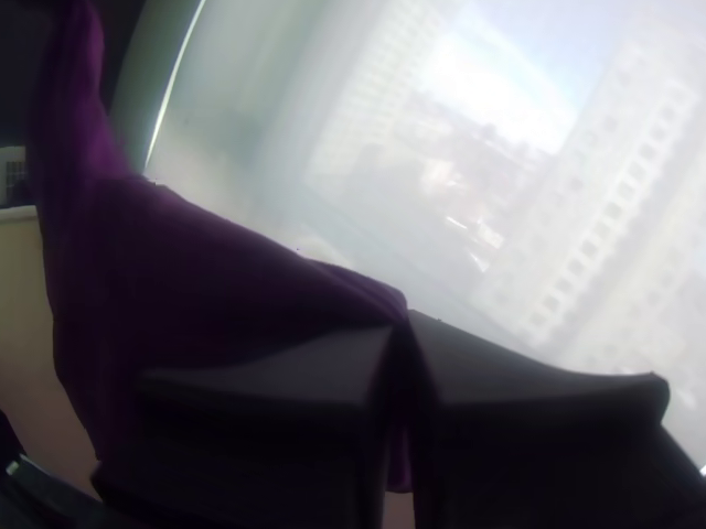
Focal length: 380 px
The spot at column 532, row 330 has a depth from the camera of 69.4cm.
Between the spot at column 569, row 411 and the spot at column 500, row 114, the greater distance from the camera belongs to the spot at column 500, row 114.
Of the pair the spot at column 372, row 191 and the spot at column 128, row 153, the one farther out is the spot at column 128, row 153.
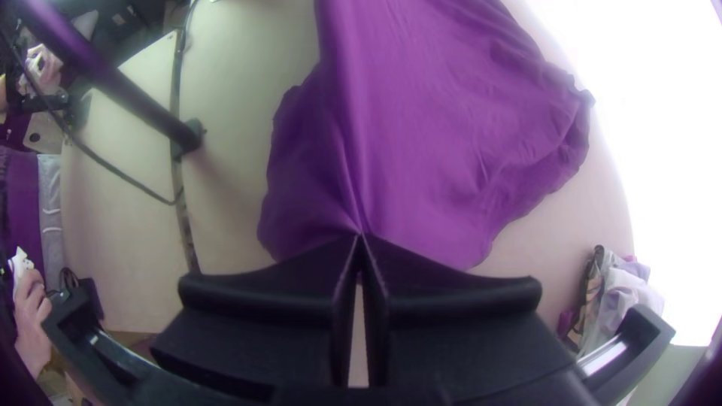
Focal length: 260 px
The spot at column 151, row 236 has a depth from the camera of 26.1cm.
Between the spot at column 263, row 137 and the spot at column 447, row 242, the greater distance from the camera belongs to the spot at column 263, row 137.
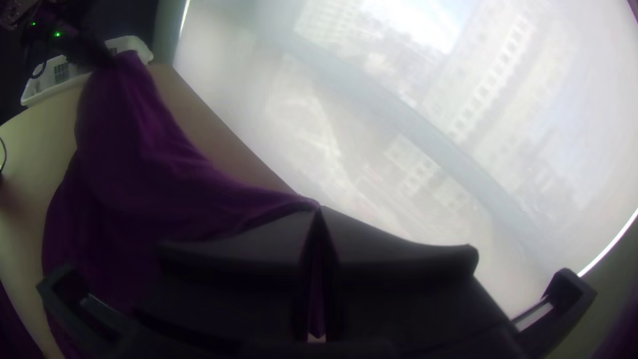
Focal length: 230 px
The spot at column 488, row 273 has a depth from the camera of 48.8cm.
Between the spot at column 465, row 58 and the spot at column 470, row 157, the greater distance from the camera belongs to the spot at column 470, row 157.
